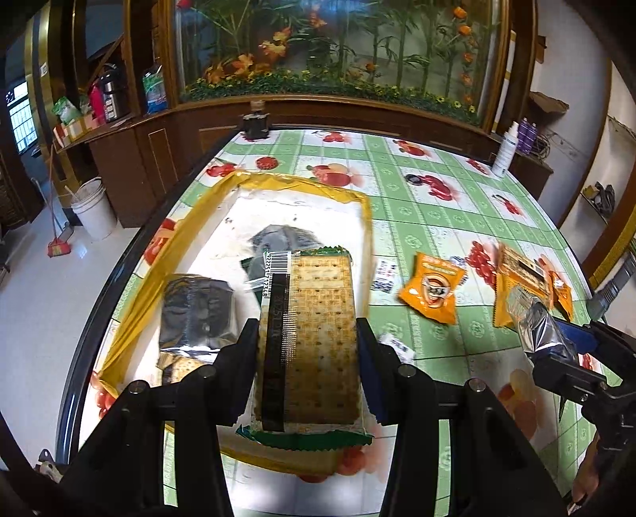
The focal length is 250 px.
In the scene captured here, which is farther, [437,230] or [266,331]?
[437,230]

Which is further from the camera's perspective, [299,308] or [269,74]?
[269,74]

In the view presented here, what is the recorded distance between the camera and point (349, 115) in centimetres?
106.3

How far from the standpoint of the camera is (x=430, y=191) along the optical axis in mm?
391

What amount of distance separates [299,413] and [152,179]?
4.968ft

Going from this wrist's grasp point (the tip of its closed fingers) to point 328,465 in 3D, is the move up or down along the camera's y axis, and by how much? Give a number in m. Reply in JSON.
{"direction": "down", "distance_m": 0.096}

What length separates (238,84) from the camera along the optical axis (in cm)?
98.0

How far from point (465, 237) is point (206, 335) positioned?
35.3 cm

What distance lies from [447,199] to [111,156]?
1619 mm

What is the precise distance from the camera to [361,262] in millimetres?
259

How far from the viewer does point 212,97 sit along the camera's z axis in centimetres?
101.8

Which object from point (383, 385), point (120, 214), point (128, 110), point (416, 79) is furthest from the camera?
point (120, 214)

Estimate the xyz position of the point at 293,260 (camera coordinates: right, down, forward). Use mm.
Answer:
(-7, 0, 131)

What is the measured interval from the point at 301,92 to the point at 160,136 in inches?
31.60

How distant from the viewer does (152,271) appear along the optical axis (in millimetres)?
192

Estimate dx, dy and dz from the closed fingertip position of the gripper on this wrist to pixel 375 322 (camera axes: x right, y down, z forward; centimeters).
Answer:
(6.6, 2.3, 8.8)

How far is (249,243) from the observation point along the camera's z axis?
277 millimetres

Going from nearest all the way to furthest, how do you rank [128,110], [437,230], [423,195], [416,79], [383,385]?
[383,385], [437,230], [423,195], [416,79], [128,110]

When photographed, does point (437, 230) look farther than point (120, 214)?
No

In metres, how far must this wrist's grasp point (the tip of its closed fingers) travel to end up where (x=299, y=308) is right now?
0.020

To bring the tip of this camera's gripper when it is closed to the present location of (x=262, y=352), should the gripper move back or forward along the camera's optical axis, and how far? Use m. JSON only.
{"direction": "back", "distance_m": 0.028}

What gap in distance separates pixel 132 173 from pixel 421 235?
150.7 centimetres

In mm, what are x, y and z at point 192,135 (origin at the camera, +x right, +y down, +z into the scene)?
(-627, -697, 1127)

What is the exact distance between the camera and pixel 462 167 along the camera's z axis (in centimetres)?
48.9

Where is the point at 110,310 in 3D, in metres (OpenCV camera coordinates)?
(-0.208, 0.053, 0.196)

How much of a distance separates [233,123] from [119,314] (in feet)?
3.951

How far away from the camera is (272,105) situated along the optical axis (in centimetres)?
103.2
